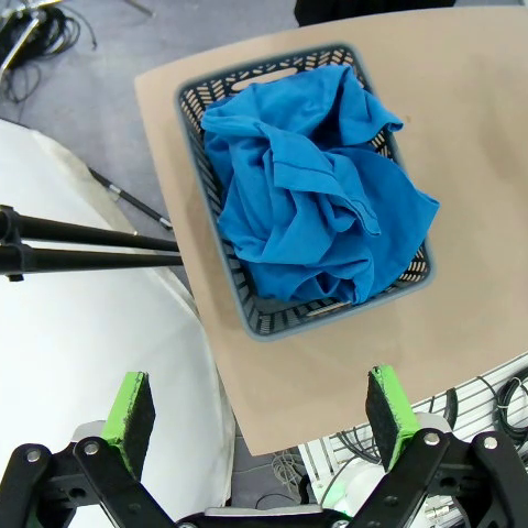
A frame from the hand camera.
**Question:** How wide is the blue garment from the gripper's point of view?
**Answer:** 20.1 centimeters.

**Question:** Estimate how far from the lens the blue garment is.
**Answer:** 33.7 centimeters.

